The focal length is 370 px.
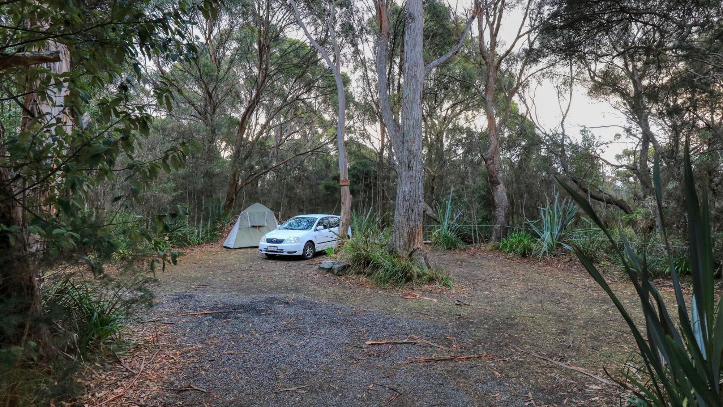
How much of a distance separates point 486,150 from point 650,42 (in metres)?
7.57

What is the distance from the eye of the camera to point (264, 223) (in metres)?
13.0

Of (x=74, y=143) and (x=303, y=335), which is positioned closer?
(x=74, y=143)

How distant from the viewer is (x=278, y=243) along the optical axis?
386 inches

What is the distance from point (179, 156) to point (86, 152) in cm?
37

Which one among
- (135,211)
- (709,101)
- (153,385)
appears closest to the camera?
(153,385)

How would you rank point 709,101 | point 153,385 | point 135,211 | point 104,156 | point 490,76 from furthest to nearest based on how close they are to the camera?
point 490,76 → point 135,211 → point 709,101 → point 153,385 → point 104,156

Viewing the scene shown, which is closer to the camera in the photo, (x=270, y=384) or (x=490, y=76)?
(x=270, y=384)

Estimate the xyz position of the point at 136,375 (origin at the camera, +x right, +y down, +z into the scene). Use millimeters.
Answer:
(-1813, 1384, 3016)

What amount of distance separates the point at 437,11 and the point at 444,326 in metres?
12.0

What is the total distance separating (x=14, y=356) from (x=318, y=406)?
5.78ft

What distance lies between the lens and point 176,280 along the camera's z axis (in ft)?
22.7

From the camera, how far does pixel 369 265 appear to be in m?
7.18

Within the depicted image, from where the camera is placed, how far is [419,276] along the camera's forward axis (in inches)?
265

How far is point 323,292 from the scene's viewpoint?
6168 millimetres

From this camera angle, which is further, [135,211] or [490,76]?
[490,76]

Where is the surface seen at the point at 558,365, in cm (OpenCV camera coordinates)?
(175, 144, 332)

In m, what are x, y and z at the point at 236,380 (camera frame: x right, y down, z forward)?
(-1.01, 1.42, 3.02)

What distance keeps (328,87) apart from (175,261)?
1505 cm

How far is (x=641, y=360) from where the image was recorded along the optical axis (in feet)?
11.8

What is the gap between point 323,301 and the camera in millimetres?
5617

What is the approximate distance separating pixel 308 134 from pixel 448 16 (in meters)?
11.0

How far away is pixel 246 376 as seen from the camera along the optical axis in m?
3.09
